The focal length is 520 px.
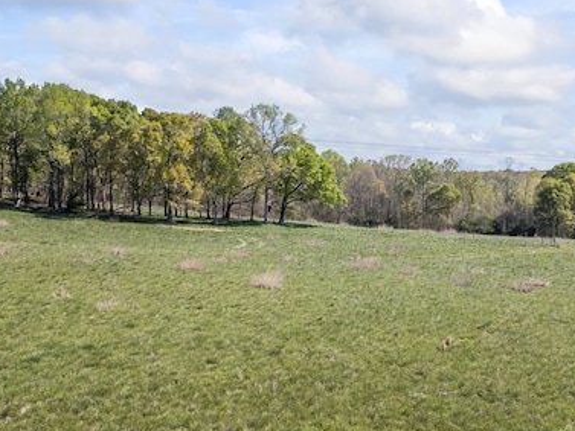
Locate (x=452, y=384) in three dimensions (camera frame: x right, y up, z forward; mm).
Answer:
(5501, -5618, 17451)

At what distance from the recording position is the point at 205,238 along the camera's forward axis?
183 ft

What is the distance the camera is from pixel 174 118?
223ft

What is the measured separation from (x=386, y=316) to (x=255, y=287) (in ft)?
28.1

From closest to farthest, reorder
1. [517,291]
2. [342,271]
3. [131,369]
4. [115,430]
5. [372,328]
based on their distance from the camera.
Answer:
[115,430], [131,369], [372,328], [517,291], [342,271]

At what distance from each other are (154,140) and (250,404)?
5276cm

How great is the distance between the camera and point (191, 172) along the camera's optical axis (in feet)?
220

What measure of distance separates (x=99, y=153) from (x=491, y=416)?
64.4 metres

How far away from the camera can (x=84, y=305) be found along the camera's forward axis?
2616 cm

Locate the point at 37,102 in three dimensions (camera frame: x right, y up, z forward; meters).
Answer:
(-33.52, 15.25, 71.22)

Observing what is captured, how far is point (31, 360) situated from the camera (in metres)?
19.8

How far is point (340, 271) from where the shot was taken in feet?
120

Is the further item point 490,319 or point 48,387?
point 490,319

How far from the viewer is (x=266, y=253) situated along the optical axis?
4522cm

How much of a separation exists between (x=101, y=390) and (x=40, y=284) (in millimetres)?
14353

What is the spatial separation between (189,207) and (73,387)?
58.2 meters

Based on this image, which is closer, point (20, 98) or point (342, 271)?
point (342, 271)

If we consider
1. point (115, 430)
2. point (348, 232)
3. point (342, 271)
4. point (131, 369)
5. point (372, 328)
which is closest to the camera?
point (115, 430)

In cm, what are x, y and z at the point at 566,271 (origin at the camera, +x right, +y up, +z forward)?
(2025, -408, 3722)

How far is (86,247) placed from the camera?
145 ft

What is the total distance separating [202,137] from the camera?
6842 centimetres

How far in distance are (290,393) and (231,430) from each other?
2.57 metres
